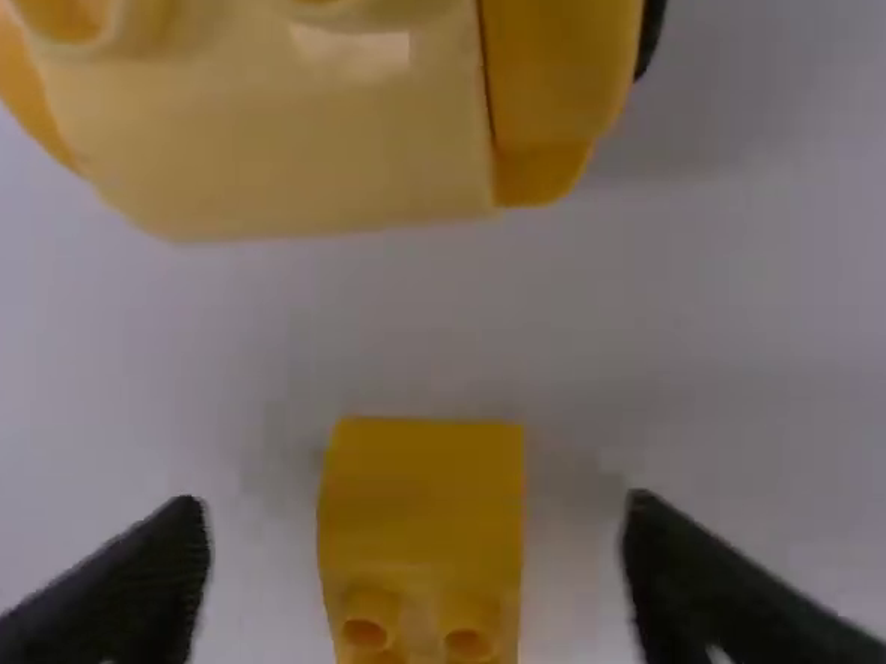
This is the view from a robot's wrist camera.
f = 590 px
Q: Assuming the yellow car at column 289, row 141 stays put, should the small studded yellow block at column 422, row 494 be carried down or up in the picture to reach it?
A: up
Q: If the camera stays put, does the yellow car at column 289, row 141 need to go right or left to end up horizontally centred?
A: right
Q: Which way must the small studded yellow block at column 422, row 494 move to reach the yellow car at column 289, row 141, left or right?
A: left
